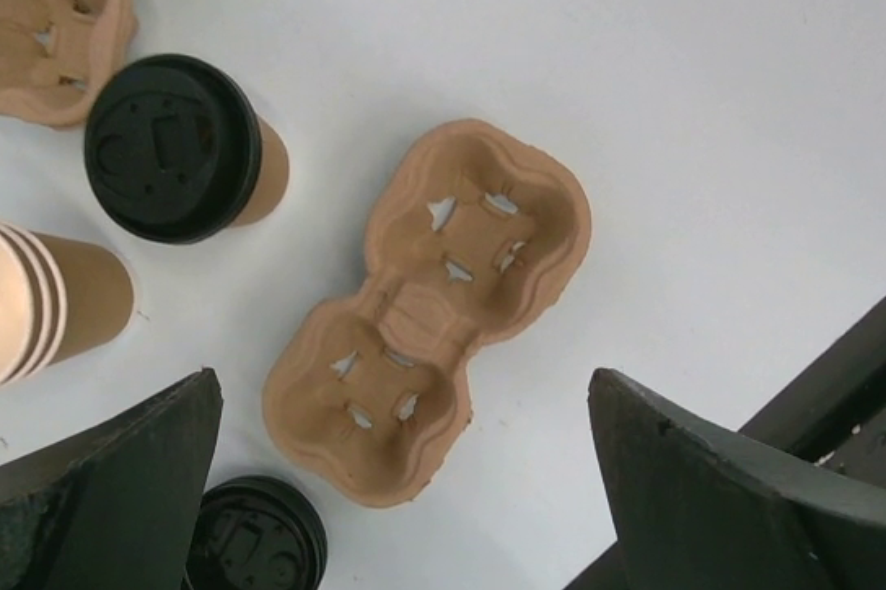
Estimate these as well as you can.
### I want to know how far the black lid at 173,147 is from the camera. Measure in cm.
29.0cm

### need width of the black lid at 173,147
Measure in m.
0.083m

